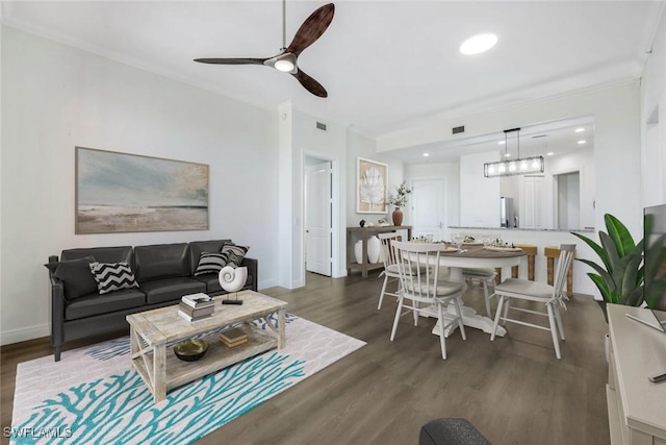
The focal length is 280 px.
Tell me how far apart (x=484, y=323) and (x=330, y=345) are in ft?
5.44

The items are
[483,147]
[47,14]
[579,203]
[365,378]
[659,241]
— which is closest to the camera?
[659,241]

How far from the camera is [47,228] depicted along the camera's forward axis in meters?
2.86

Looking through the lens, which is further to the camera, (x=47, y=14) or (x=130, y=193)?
(x=130, y=193)

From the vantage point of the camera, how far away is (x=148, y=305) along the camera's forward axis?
9.10ft

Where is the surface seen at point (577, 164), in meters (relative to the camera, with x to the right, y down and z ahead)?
(5.75, -1.37, 6.66)

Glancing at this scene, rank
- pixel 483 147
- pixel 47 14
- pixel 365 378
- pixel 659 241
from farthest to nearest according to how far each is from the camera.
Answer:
1. pixel 483 147
2. pixel 47 14
3. pixel 365 378
4. pixel 659 241

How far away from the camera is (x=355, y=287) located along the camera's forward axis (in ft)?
15.6

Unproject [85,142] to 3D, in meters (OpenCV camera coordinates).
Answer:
(-2.68, -0.87, 3.07)

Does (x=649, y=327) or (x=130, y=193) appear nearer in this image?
(x=649, y=327)

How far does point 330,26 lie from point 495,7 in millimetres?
1457

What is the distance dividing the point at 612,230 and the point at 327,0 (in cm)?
301

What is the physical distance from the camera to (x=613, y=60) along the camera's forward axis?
3275 millimetres

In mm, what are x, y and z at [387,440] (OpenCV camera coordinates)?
(297, 1183, 1539)

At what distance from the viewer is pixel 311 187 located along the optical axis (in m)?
5.97

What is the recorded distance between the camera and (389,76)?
12.2 ft

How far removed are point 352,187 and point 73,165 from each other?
4.38m

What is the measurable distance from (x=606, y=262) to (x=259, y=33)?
3.76 m

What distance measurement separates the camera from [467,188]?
255 inches

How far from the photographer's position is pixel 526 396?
1.91 metres

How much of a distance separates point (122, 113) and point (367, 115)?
3.66m

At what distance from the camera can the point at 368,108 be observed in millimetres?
4840

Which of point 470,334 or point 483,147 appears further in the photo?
point 483,147
